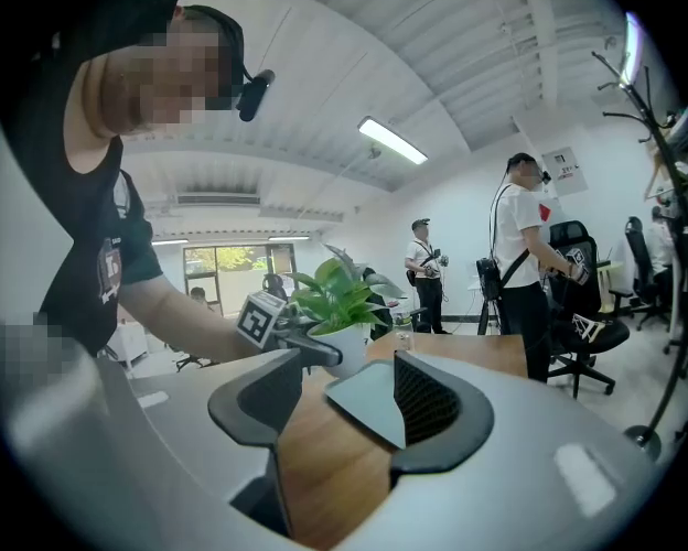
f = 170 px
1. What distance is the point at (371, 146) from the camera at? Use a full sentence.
The camera sees the point at (371, 146) at a depth of 81 in.
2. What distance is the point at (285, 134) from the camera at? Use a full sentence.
The camera sees the point at (285, 134) at a depth of 64 in.
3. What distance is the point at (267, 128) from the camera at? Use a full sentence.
The camera sees the point at (267, 128) at a depth of 57 in.
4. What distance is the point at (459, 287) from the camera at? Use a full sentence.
The camera sees the point at (459, 287) at a depth of 97 in.
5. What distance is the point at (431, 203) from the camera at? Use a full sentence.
The camera sees the point at (431, 203) at a depth of 104 in.
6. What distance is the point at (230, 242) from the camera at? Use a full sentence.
The camera sees the point at (230, 242) at a depth of 168 in.
